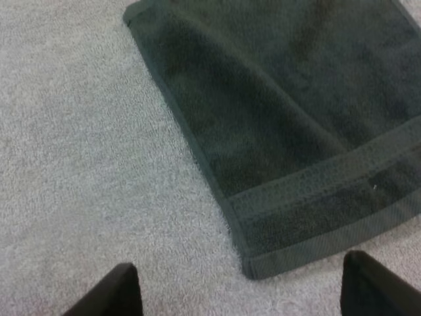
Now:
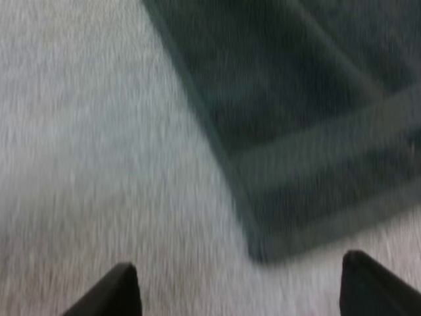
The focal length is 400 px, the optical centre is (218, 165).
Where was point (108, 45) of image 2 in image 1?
[132, 119]
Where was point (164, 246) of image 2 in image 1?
[175, 266]
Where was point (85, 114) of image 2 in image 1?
[114, 169]
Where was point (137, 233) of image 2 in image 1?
[153, 256]
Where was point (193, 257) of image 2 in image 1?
[198, 274]
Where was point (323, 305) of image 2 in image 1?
[305, 311]
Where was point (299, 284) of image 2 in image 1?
[285, 294]
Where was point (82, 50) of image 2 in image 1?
[113, 123]
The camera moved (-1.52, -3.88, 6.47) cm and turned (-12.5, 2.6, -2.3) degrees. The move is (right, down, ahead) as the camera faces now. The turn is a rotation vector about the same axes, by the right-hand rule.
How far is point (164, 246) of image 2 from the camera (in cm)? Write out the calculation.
Match in image 1: (175, 266)
Lens distortion: small
With the camera's turn undone = (175, 266) rotated by (12.5, -2.6, 2.3) degrees = (156, 175)
Parallax in y = 175 - 246 = -71 px
Pixels from centre = 175 - 165 = 10 px
Depth = (focal length × move down - pixels from centre × move ahead) / parallax = (400 × (-3.88) - 10 × 6.47) / (-71) = (-1552 - 64.7) / (-71) = -1616.7 / (-71) = 22.8 cm
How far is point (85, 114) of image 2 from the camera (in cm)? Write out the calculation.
Match in image 1: (114, 169)
Lens distortion: small
With the camera's turn undone = (114, 169) rotated by (12.5, -2.6, 2.3) degrees = (93, 75)
Parallax in y = 75 - 114 = -39 px
Pixels from centre = 75 - 165 = -90 px
Depth = (focal length × move down - pixels from centre × move ahead) / parallax = (400 × (-3.88) - (-90) × 6.47) / (-39) = (-1552 - (-582.3)) / (-39) = -969.7 / (-39) = 24.9 cm
